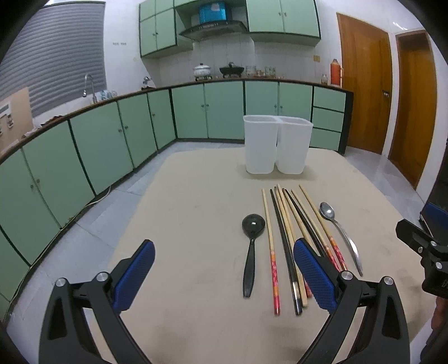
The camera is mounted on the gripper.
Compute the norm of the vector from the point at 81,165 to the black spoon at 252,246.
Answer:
Around 141.6 cm, point to point.
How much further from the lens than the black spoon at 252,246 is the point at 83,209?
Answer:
Estimated 86.1 cm.
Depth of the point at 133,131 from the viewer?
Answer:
Estimated at 144.2 cm.
